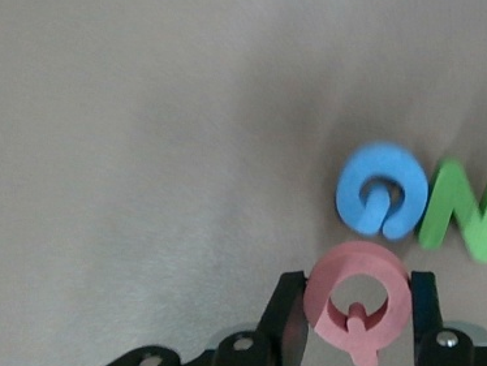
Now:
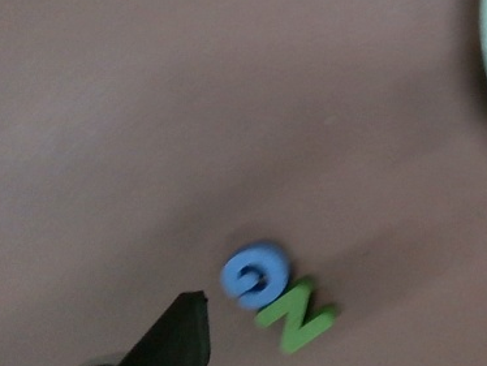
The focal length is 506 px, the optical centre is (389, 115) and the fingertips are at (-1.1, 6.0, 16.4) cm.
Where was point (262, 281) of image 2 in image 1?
[395, 191]
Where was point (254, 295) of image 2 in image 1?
[397, 215]
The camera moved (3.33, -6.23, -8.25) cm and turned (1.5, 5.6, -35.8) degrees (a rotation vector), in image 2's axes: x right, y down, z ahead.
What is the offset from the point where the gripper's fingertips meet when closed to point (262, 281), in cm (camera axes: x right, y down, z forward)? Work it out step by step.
Same point in image 1: (395, 191)
Lens distortion: small
With the camera's turn undone = (395, 191) rotated by (-1.5, -5.6, 35.8) degrees = (298, 178)
Disparity in y = 178 - 281 = -103 px
Pixels from centre = 178 - 115 = 63 px
Depth = (focal length · move down - pixels from centre · move ahead) / disparity = (506 · (-6.23) - 63 · (-8.25)) / (-103) = (-3152.38 - (-519.75)) / (-103) = -2632.63 / (-103) = 25.6 cm
Right of the camera = (x - centre x) · depth / focal length = (262 - 389) · 25.6 / 506 = -6.4 cm
Down from the camera = (y - centre y) · depth / focal length = (281 - 115) · 25.6 / 506 = 8.4 cm
Offset = (right, down, depth) - fingertips = (-6.4, 8.4, 25.6) - (-1.1, 6.0, 16.4) = (-5.3, 2.4, 9.2) cm
Would closing now pinch that exact spot? no
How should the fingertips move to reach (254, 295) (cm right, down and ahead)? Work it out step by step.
Same point in image 1: (397, 215)
Lens distortion: small
With the camera's turn undone = (397, 215) rotated by (-1.5, -5.6, 35.8) degrees = (285, 199)
Disparity in y = 199 - 295 = -96 px
Pixels from centre = 199 - 115 = 84 px
Depth = (focal length · move down - pixels from centre · move ahead) / disparity = (506 · (-6.23) - 84 · (-8.25)) / (-96) = (-3152.38 - (-693)) / (-96) = -2459.38 / (-96) = 25.6 cm
Right of the camera = (x - centre x) · depth / focal length = (254 - 389) · 25.6 / 506 = -6.8 cm
Down from the camera = (y - centre y) · depth / focal length = (295 - 115) · 25.6 / 506 = 9.1 cm
Offset = (right, down, depth) - fingertips = (-6.8, 9.1, 25.6) - (-1.1, 6.0, 16.4) = (-5.7, 3.1, 9.2) cm
Would closing now pinch that exact spot? no
